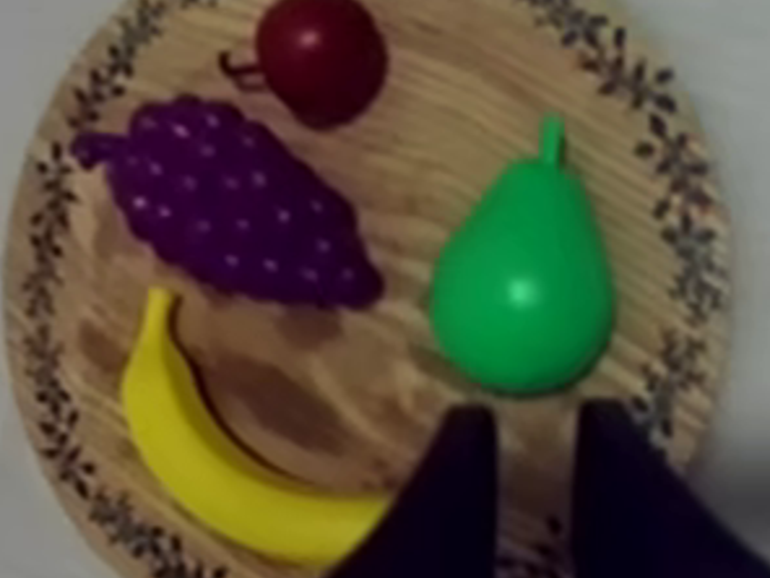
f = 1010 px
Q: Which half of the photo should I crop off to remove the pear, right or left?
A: right
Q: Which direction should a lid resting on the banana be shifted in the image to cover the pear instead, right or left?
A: right
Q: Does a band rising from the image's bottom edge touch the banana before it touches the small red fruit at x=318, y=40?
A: yes
